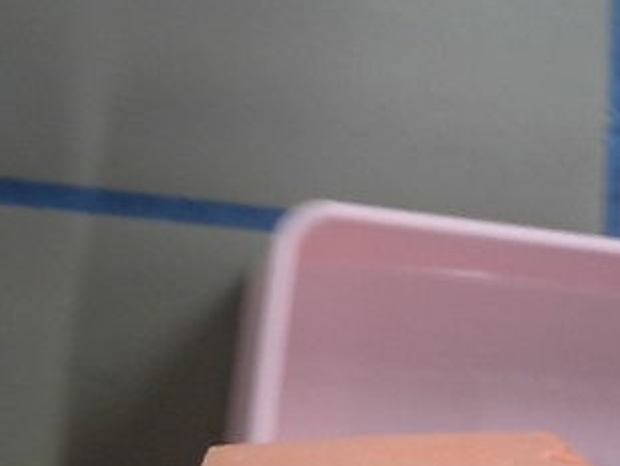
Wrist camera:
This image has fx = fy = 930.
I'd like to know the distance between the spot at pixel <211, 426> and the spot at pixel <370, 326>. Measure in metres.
0.072 metres
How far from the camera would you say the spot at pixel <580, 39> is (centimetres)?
40.4 centimetres
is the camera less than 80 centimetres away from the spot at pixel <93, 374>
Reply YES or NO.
YES
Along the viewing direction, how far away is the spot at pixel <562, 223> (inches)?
15.6 inches
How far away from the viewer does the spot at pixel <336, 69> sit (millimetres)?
378 millimetres
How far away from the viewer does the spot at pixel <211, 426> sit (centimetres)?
35.7 centimetres
